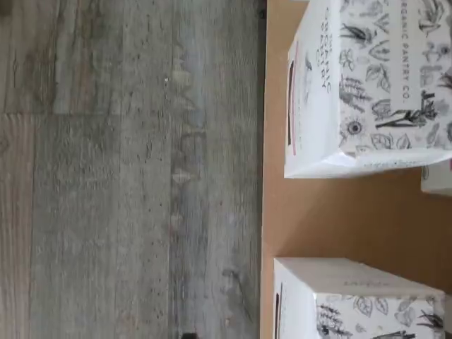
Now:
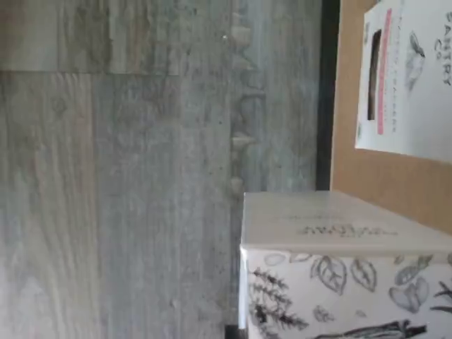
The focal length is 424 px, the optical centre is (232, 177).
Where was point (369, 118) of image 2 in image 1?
[289, 143]
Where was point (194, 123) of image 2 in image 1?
[134, 160]
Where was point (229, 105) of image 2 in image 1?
[169, 143]
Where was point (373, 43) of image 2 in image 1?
[290, 74]
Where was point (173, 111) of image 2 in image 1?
[114, 149]
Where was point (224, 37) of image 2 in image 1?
[166, 79]
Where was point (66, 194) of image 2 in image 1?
[0, 231]
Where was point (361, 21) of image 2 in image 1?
[286, 60]
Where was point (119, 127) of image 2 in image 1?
[59, 163]
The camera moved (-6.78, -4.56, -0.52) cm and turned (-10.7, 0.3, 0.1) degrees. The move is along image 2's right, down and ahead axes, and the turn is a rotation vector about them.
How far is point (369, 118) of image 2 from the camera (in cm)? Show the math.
Match in image 1: (289, 143)
Lens distortion: small
With the camera's turn undone = (289, 143) rotated by (10.7, -0.3, -0.1) degrees = (288, 61)
Parallax in x = 288 − 369 = -81 px
Pixels from centre = 288 − 232 = 56 px
Depth = (focal length × move right − pixels from centre × move ahead) ÷ parallax = (424 × (-6.78) − 56 × (-0.52)) ÷ (-81) = (-2874.72 − (-29.12)) ÷ (-81) = -2845.6 ÷ (-81) = 35.1 cm
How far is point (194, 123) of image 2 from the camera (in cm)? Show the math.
Match in image 1: (134, 160)
Lens distortion: small
With the camera's turn undone = (134, 160) rotated by (10.7, -0.3, -0.1) degrees = (129, 79)
Parallax in x = 129 − 194 = -65 px
Pixels from centre = 129 − 232 = -103 px
Depth = (focal length × move right − pixels from centre × move ahead) ÷ parallax = (424 × (-6.78) − (-103) × (-0.52)) ÷ (-65) = (-2874.72 − 53.56) ÷ (-65) = -2928.28 ÷ (-65) = 45.1 cm
